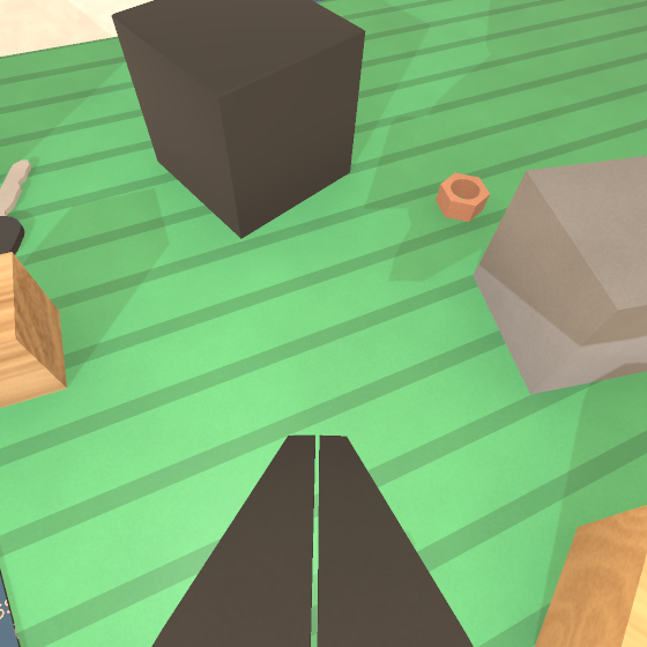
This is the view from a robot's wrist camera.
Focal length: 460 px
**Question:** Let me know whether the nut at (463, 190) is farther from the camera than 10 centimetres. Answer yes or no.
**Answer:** Yes

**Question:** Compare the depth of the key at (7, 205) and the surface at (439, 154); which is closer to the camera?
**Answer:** The key at (7, 205)

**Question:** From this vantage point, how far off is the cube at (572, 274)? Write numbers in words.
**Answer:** Eleven centimetres

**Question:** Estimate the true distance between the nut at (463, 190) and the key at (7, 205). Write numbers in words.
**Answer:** Seventeen centimetres

